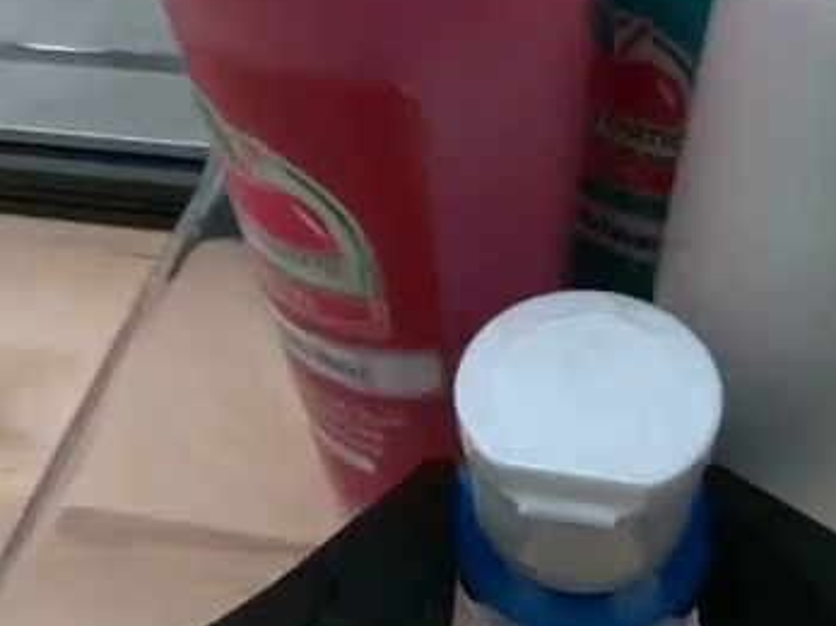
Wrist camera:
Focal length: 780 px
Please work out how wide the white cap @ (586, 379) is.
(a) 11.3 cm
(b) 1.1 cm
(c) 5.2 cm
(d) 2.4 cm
d
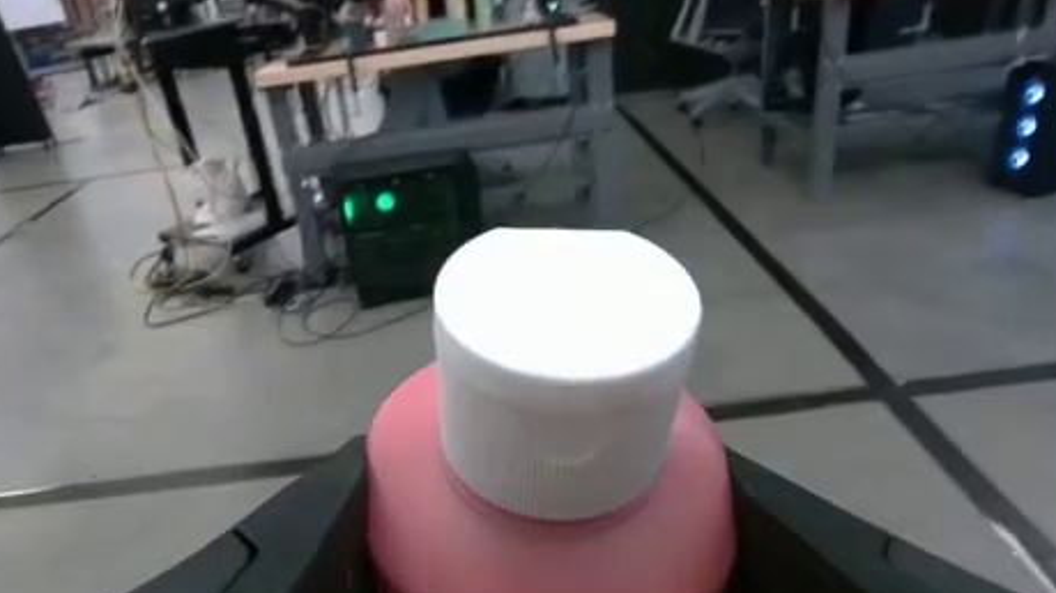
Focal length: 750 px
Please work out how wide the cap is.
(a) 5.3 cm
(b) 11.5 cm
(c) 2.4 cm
c
